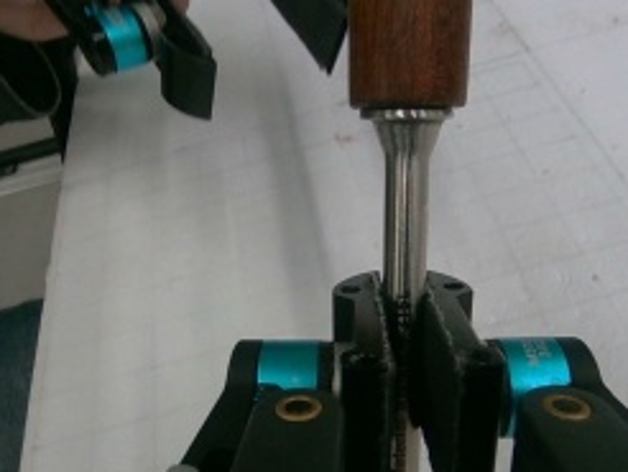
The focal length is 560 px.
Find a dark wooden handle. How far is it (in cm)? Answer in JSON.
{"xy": [409, 24], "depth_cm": 8.5}
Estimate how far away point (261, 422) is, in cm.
6.4
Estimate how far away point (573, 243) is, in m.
0.209
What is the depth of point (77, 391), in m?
0.213
